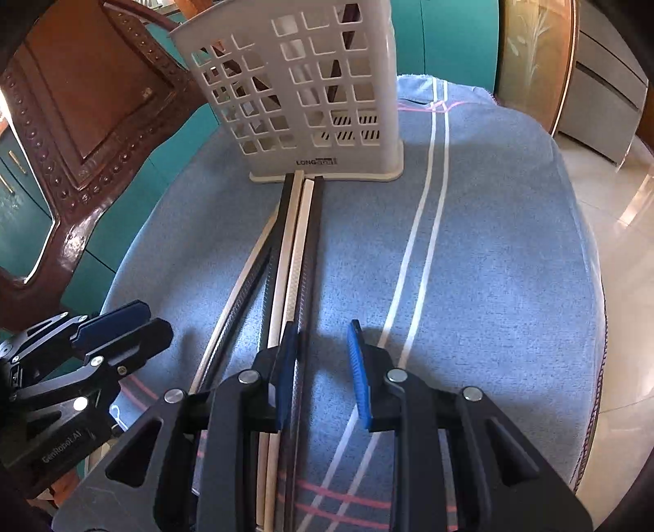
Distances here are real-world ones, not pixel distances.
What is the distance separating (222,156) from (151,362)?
204 mm

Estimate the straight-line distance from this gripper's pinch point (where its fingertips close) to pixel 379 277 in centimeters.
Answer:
4.4

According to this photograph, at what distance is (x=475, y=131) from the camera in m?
0.172

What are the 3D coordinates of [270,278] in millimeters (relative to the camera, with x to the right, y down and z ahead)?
(-31, 7, 148)

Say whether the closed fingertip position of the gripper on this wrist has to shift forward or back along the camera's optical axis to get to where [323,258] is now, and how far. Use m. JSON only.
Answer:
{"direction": "forward", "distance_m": 0.026}

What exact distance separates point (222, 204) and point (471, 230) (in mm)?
197

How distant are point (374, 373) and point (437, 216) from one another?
0.114 metres

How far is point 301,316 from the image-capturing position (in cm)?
13.5

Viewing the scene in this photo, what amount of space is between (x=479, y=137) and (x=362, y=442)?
239 mm

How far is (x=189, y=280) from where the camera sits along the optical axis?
0.170m

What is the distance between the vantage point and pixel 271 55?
0.352 feet

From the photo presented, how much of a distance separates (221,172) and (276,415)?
0.745 ft

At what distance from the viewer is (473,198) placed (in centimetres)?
14.9

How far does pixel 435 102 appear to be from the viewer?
217 mm

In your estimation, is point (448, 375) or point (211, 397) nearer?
point (211, 397)

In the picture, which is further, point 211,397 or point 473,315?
point 473,315

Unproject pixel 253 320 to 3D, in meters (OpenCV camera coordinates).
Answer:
(-0.041, 0.033, 0.143)

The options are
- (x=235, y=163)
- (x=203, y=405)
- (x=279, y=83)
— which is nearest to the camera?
(x=203, y=405)

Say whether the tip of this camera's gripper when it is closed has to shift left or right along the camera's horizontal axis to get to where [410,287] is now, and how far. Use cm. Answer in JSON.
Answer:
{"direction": "right", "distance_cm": 4.7}

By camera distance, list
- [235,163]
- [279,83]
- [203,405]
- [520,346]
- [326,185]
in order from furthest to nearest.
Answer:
1. [235,163]
2. [326,185]
3. [279,83]
4. [520,346]
5. [203,405]

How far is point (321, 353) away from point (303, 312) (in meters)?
0.025

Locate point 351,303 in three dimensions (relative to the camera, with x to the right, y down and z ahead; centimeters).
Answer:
(1.6, 2.1, 13.6)

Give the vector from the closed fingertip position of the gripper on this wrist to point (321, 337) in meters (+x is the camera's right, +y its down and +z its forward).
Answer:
(-0.002, 0.001, 0.000)

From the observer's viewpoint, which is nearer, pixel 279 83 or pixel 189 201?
pixel 279 83

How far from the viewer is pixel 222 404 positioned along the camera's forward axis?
63mm

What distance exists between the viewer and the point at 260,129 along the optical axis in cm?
16.4

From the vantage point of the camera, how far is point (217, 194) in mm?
213
